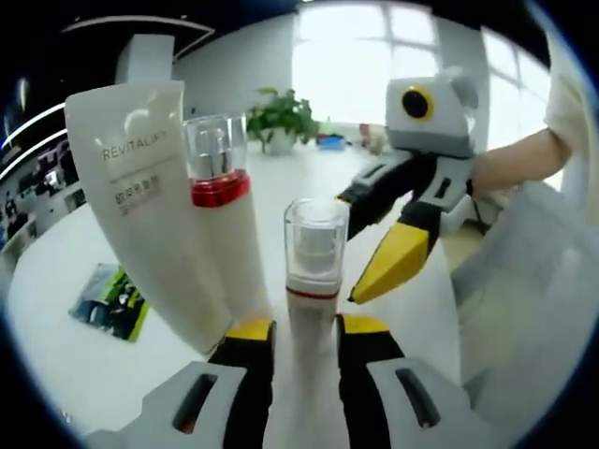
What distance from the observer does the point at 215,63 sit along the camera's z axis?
2.037 metres

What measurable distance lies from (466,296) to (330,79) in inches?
94.30

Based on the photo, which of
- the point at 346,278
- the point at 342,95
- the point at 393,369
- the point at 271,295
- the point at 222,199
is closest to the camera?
the point at 393,369

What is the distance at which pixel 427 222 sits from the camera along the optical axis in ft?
0.306

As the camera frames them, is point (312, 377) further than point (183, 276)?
Yes

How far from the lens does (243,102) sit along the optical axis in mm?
2257

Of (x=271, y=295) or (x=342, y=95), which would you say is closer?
(x=271, y=295)

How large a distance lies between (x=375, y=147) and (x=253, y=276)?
3.333ft

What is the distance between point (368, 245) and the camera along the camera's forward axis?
0.271 metres

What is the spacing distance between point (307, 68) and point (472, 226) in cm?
257.7

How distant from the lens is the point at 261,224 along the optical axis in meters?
0.323

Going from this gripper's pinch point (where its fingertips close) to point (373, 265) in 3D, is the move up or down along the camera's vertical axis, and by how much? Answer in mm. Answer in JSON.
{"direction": "up", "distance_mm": 30}

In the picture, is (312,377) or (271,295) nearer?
(312,377)

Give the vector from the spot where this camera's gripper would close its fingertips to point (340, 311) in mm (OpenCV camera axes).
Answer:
(37, 34, 51)

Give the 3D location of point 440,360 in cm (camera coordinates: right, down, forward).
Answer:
(12.0, 12.0, 11.2)

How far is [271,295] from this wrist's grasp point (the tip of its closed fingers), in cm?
8.0

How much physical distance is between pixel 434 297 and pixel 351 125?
7.242 ft

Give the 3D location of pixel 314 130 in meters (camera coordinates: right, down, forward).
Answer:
(0.055, -0.468, 0.921)

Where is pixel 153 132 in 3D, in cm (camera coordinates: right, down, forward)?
(-6.3, -3.8, 5.9)

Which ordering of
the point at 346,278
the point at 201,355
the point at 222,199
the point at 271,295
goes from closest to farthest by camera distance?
the point at 222,199 → the point at 201,355 → the point at 271,295 → the point at 346,278

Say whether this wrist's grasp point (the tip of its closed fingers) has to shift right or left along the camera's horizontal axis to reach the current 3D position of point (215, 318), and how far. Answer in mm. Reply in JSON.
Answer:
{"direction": "left", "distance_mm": 53}

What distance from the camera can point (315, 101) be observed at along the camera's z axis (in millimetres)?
2007

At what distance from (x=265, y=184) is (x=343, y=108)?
1960 millimetres

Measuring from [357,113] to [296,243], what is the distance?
7.557 feet

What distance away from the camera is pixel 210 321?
102 mm

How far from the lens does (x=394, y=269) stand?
0.287 feet

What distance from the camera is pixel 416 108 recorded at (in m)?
0.115
